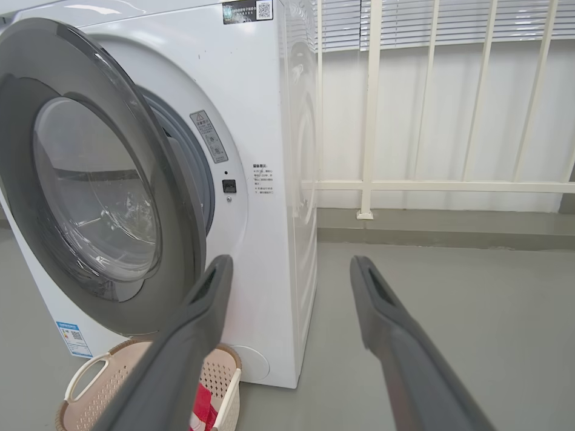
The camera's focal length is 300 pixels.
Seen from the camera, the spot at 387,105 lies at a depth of 137.0 cm.
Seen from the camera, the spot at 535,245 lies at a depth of 121.1 cm.
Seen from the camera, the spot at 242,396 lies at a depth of 62.3 cm.
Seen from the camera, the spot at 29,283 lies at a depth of 114.1 cm.
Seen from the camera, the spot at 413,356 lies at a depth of 6.8 cm.
